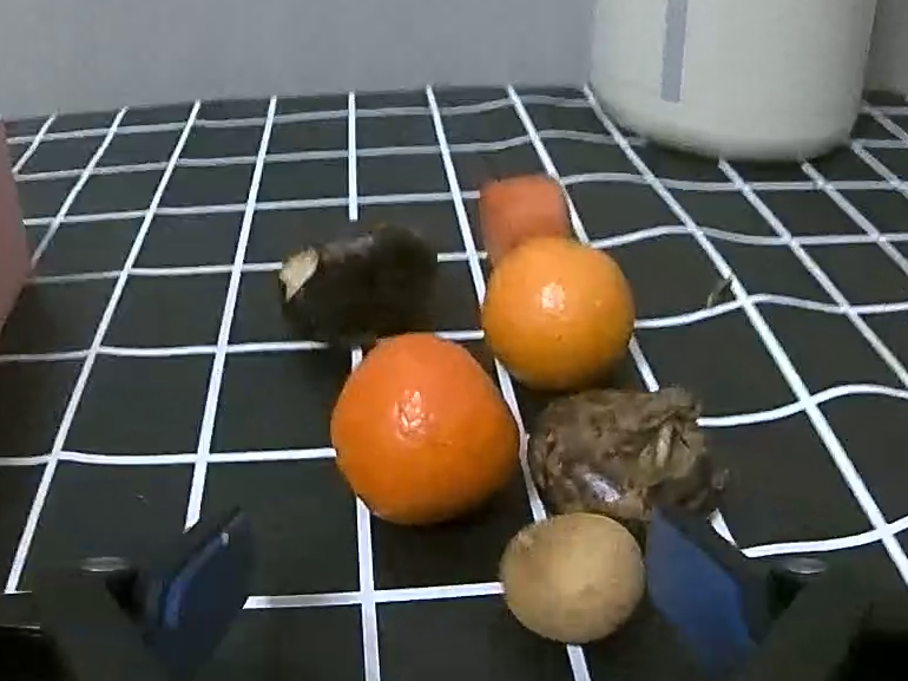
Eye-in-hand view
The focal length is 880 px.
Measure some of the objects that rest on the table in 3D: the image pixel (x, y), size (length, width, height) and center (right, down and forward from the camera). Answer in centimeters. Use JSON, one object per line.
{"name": "small beige potato", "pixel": [576, 577], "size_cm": [2.3, 2.0, 2.4], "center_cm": [2.1, 4.7, 15.6]}

